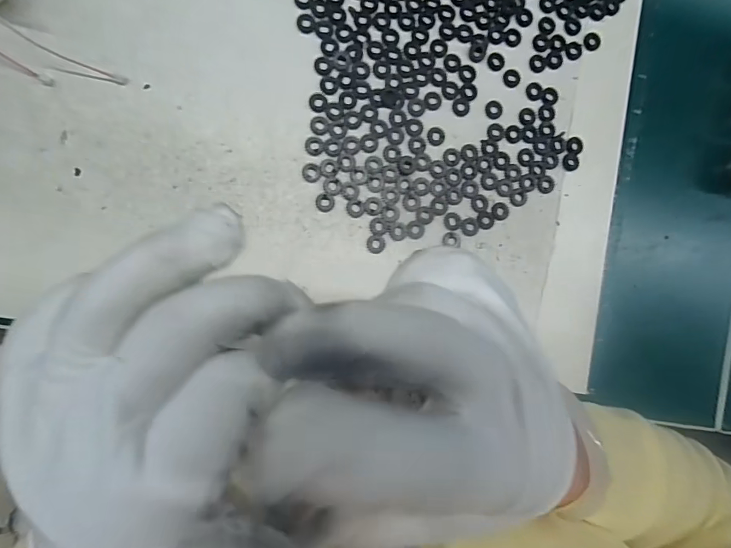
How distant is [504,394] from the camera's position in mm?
116

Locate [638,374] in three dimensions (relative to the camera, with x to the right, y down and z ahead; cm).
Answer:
(17.0, 6.3, 26.6)

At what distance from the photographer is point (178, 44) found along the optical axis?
230 mm

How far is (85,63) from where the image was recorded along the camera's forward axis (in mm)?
222

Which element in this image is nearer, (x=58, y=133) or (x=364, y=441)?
(x=364, y=441)

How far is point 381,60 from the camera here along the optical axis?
0.796 ft

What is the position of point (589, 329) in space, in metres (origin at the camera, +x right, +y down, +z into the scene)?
(0.136, 0.034, 0.259)

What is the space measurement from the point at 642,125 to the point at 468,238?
133 mm

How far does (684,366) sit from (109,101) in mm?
372

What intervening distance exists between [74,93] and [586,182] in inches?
11.43

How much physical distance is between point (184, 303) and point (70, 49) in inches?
7.46

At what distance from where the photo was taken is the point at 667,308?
0.884 ft

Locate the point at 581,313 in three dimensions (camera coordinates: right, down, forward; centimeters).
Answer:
(13.1, 2.4, 25.9)

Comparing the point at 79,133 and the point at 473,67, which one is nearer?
the point at 79,133

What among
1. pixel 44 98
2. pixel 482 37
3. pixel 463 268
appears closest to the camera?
pixel 463 268

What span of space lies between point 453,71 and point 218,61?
0.437ft

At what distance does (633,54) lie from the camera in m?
0.26

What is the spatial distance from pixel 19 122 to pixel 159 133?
6.7 centimetres

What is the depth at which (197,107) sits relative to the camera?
0.754ft

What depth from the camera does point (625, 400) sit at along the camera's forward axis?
0.26m

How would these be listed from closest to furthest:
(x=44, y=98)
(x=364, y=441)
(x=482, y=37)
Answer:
(x=364, y=441), (x=44, y=98), (x=482, y=37)

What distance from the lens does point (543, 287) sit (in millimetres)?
256

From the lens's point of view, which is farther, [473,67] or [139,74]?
[473,67]
